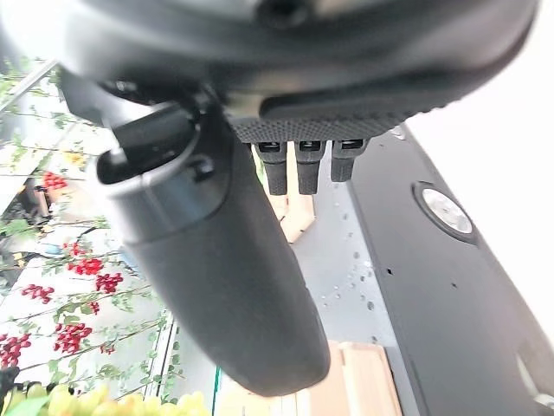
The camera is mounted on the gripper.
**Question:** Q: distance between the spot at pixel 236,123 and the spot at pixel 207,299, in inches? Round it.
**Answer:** Roughly 2 in.

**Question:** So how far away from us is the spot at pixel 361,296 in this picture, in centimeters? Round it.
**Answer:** Maybe 42 cm.

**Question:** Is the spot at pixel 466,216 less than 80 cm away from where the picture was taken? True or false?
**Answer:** true

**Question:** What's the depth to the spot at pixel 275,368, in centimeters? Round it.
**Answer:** Approximately 7 cm.

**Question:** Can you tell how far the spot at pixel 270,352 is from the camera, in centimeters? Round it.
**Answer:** Maybe 7 cm.

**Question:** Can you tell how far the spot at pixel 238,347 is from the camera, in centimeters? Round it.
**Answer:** 7 cm, roughly.

